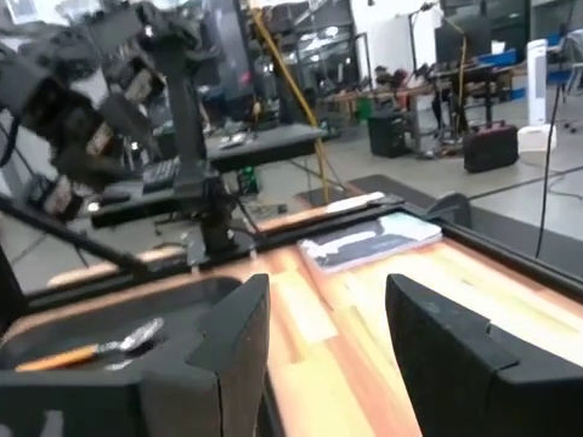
Depth ordering question: point [441, 418] in front of point [377, 357] relative to the camera? Answer yes or no.
yes
What is the Euclidean distance between point [241, 61] and point [247, 317]? No need to be exact.
44 inches
How far from the camera would you say point [402, 154] is? No need to be exact.
201 inches
Kindly provide the distance between point [259, 299] and point [282, 399]. No need to be exact.
13 inches
I want the one farther from the camera, point [247, 317] or point [282, 399].
point [282, 399]
